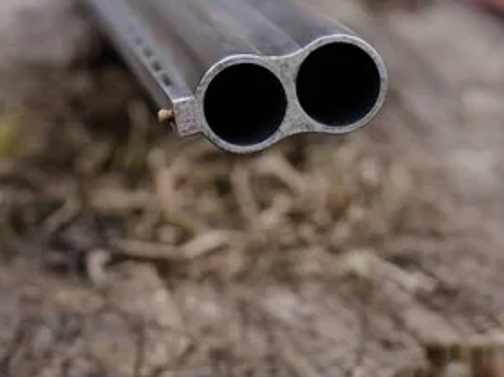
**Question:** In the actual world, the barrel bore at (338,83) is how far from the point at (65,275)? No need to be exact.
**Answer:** About 12 centimetres

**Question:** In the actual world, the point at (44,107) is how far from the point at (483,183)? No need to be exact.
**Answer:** About 14 centimetres

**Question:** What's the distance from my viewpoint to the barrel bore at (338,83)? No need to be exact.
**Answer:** About 40 centimetres

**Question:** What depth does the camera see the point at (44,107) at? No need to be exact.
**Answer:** About 56 centimetres

